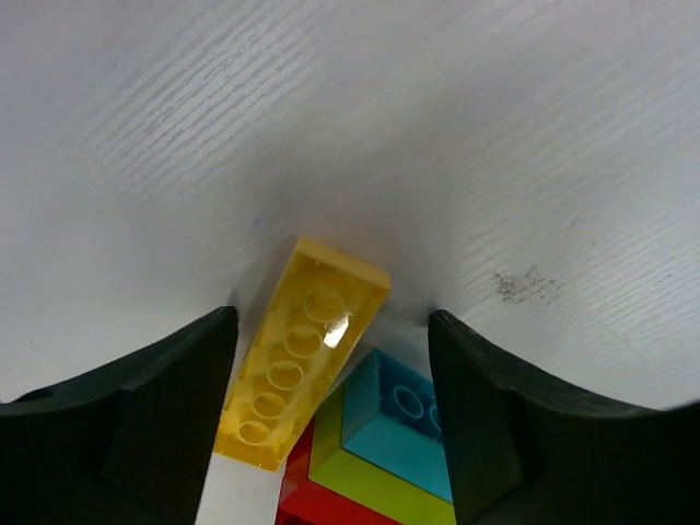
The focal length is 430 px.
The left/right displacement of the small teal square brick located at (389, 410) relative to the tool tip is 0.02 meters right.
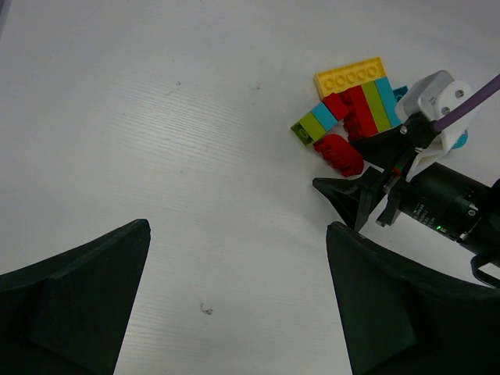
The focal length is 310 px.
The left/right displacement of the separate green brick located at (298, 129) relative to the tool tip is 0.07 meters right.
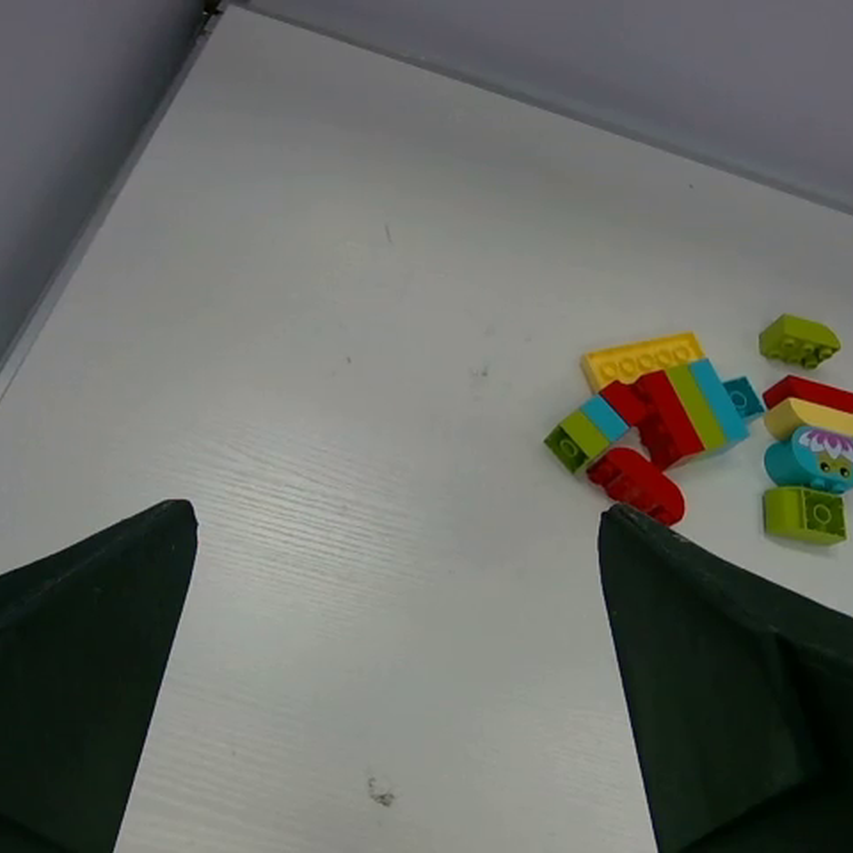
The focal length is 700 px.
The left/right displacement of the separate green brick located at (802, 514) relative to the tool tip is 0.26 meters right.
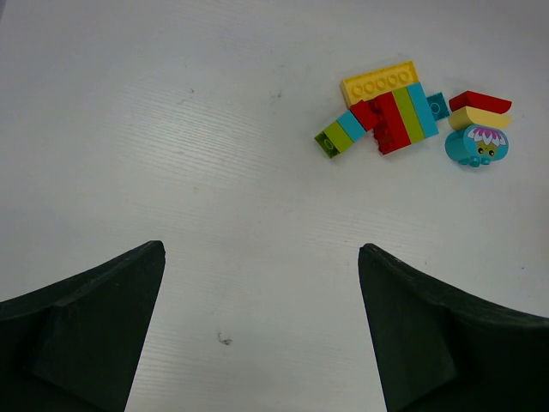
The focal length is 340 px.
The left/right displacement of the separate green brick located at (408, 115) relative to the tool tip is 0.16 meters right.
